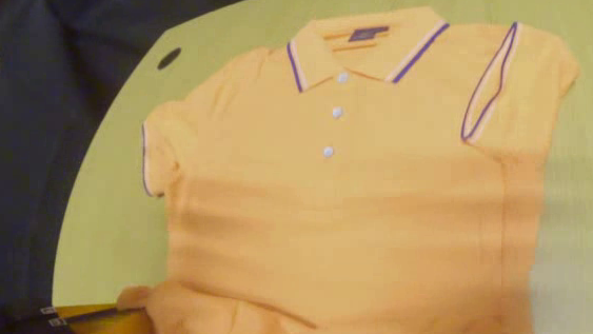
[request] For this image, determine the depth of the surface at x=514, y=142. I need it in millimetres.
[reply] 214
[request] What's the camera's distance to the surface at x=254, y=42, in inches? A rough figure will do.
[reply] 19
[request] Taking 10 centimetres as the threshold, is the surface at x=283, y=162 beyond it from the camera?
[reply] Yes
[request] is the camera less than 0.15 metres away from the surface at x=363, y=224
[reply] No
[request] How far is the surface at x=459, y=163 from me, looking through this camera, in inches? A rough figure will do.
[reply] 9
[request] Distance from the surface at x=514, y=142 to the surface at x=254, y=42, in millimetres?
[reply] 409
